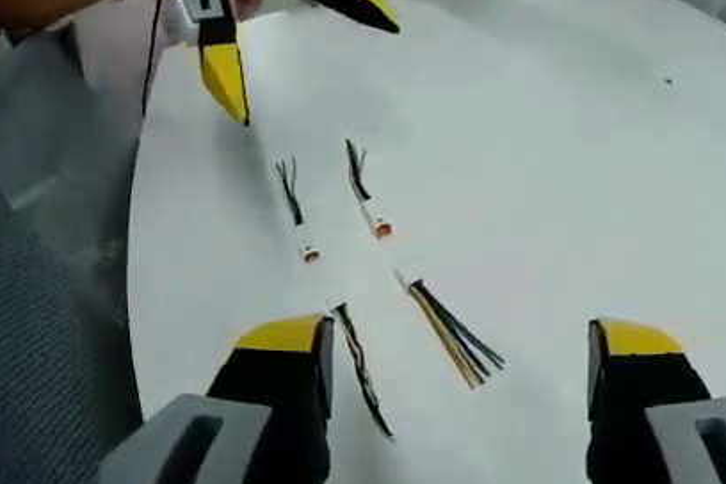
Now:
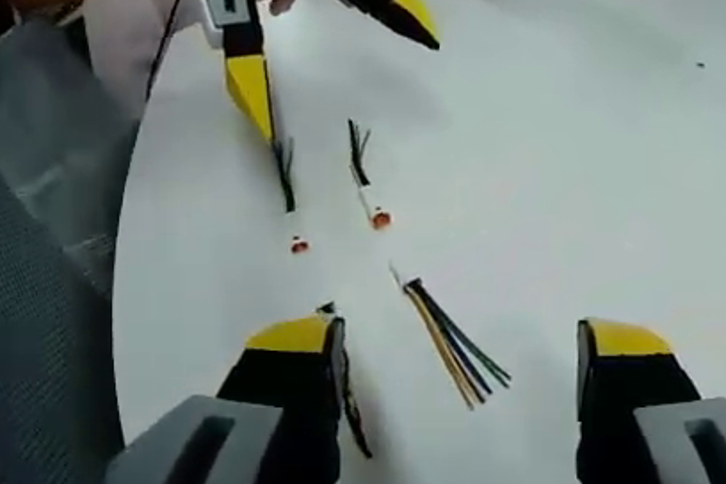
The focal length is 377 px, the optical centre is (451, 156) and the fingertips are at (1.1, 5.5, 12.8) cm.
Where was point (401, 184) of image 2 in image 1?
[398, 195]
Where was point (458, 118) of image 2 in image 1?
[442, 132]
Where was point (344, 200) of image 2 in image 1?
[347, 213]
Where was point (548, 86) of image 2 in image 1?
[526, 103]
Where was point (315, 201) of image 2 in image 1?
[321, 215]
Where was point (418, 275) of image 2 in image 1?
[420, 277]
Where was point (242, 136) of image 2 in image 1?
[246, 157]
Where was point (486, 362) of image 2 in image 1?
[484, 349]
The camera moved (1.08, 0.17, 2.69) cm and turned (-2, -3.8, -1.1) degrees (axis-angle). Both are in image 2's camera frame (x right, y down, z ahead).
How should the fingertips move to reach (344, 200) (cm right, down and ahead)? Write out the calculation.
Match in image 1: (347, 213)
Lens distortion: small
Without the rotation = (347, 213) rotated by (2, 3.8, 1.1) degrees = (373, 197)
Disparity in x = 373 - 344 = 29 px
Pixels from centre = 373 - 451 = -78 px
Depth = (focal length * move right - pixels from centre * move ahead) / disparity = (377 * 1.08 - (-78) * 2.69) / 29 = (407.16 - (-209.82)) / 29 = 616.98 / 29 = 21.3 cm
Right of the camera: about -6.2 cm
Down from the camera: about 2.5 cm
From the fingertips = (right, down, depth) - fingertips = (-6.2, 2.5, 21.3) - (1.1, 5.5, 12.8) = (-7.3, -3.0, 8.5) cm
If I closed now, would that point be between the fingertips? no
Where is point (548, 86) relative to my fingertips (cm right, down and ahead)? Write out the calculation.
Match in image 1: (526, 103)
Lens distortion: small
Without the rotation = (526, 103) rotated by (2, 3.8, 1.1) degrees = (554, 90)
Disparity in x = 554 - 548 = 6 px, too small to triangulate
Depth by eye: about 31.8 cm
Right of the camera: about 8.5 cm
Down from the camera: about -6.2 cm
From the fingertips = (right, down, depth) - fingertips = (8.5, -6.2, 31.8) - (1.1, 5.5, 12.8) = (7.4, -11.7, 19.0) cm
If I closed now, would that point be between the fingertips? no
